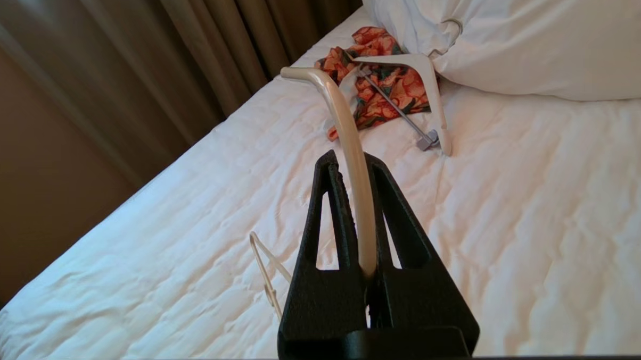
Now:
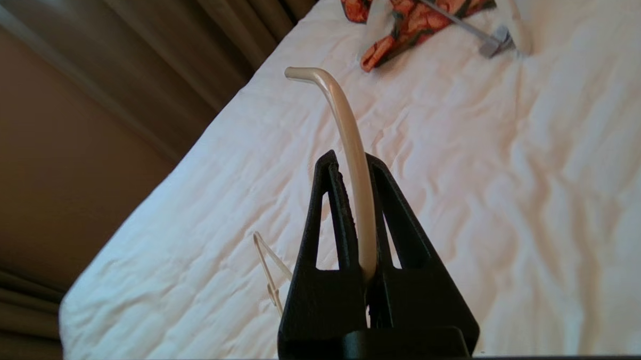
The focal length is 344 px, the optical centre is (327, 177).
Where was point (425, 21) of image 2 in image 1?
[380, 110]
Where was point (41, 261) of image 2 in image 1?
out of view
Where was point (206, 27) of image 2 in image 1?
[180, 55]
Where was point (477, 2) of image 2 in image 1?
[419, 105]
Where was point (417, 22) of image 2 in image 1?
[374, 109]
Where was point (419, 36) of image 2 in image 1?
[374, 121]
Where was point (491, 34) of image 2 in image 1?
[426, 133]
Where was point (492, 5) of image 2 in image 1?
[429, 110]
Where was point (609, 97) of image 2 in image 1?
[493, 199]
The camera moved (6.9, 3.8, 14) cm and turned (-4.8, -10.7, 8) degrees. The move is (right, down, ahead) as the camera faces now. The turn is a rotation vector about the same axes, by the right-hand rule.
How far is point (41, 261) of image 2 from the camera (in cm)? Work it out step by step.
Match in image 1: out of view, so can't triangulate
Depth ≈ 134.7 cm
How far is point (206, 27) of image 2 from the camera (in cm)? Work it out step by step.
Match in image 1: (180, 55)
Lens distortion: small
With the camera's turn undone = (180, 55) rotated by (4.8, 10.7, -8) degrees = (231, 47)
Parallax in x = 231 − 206 = 25 px
Pixels from centre = 231 − 327 = -96 px
Depth = (focal length × move right − pixels from centre × move ahead) / parallax = (344 × 6.9 − (-96) × 14) / 25 = (2373.6 − (-1344)) / 25 = 3717.6 / 25 = 148.7 cm
